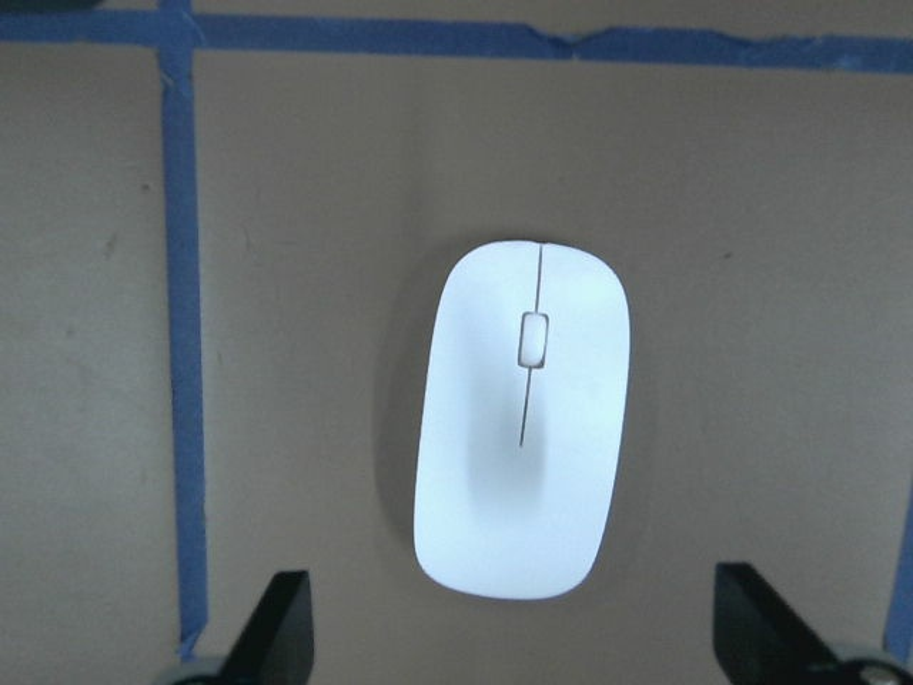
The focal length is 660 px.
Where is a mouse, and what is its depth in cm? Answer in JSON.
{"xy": [531, 338], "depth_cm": 18.9}
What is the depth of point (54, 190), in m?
0.20
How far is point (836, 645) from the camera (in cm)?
22.5
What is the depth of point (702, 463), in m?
0.21
